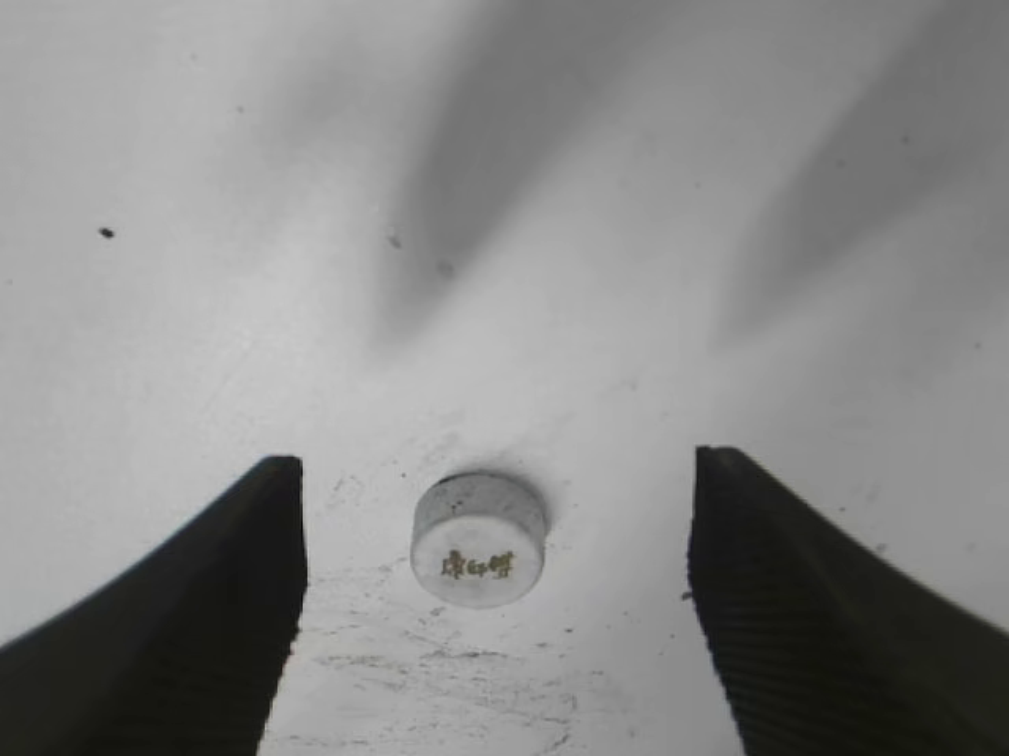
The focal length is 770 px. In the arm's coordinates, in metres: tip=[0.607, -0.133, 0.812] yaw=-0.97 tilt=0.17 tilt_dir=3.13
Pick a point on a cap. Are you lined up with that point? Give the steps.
Cap: pixel (481, 541)
Spot straight below the gripper: (516, 370)
Gap right in the picture ≈ -0.005 m
Gap up in the picture ≈ -0.036 m
Picture right, in the arm's axes = (cos(yaw), sin(yaw)) = (cos(-0.97), sin(-0.97)) = (0.565, -0.825)
Picture up, in the arm's axes = (-sin(yaw), cos(yaw)) = (0.825, 0.565)
Move = gap right × picture right + gap up × picture up = -0.005 × (0.565, -0.825) + (-0.036) × (0.825, 0.565) = (-0.033, -0.016) m
New position = tip + move = (0.607, -0.133) + (-0.033, -0.016) = (0.574, -0.149) m
Length of the move = √((-0.033)² + (-0.016)²) = 0.037 m
Lined up (within 0.02 m)? 0.037 ≥ 0.02, so no
